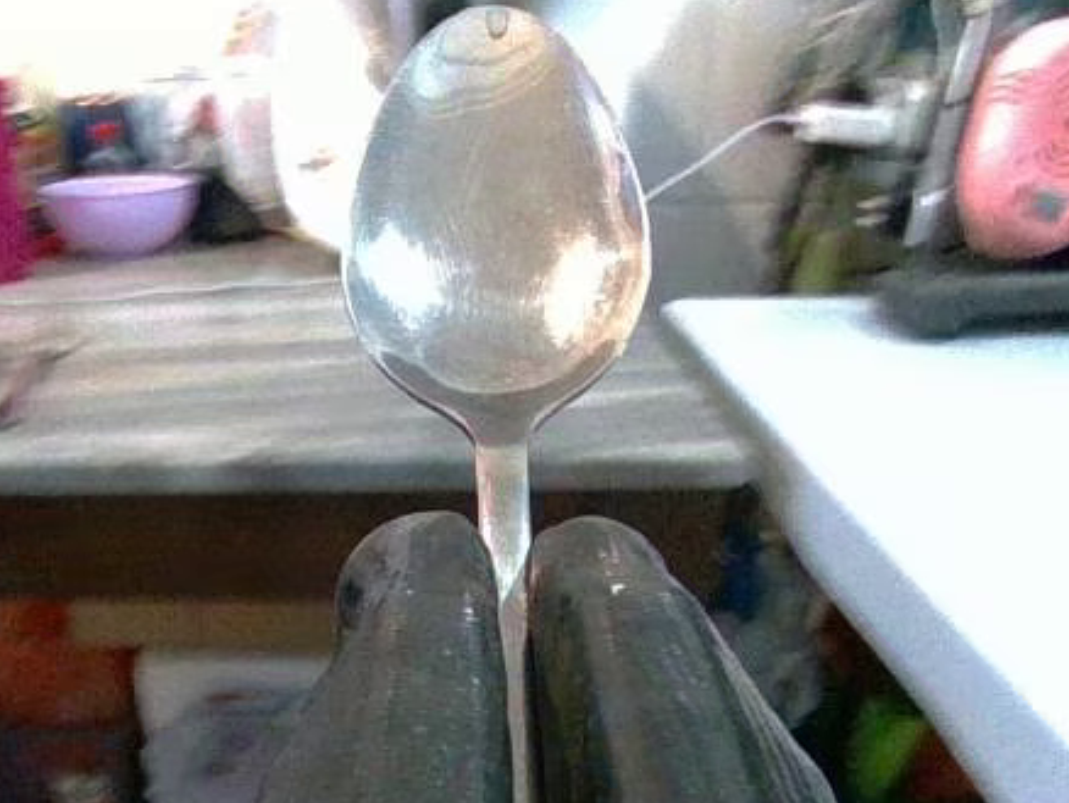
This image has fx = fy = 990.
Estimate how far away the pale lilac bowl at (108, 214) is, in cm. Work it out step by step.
True span ≈ 12.4 cm
Opposite edges: (47, 214), (191, 214)
Span in pixels = 191 - 47 = 144 px
Distance from the camera = focal length * true span / span in pixels = 990 * 12.4 / 144 = 85.2 cm
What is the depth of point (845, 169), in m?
0.814
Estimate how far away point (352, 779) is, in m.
0.060
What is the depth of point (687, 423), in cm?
46.5
